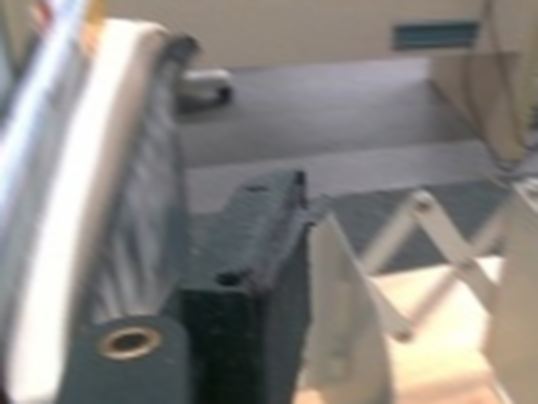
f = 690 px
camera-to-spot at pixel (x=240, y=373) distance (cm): 7.9
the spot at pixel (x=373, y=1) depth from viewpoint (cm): 153.2
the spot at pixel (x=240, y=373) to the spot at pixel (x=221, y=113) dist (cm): 203.2
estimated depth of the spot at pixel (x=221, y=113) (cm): 208.7
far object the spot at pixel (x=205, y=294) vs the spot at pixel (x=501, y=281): spot at pixel (x=501, y=281)
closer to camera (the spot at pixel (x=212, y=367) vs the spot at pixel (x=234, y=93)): spot at pixel (x=212, y=367)
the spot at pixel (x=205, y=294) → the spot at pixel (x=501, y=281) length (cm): 35.8
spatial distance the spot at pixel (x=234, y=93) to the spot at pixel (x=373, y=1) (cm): 74.6
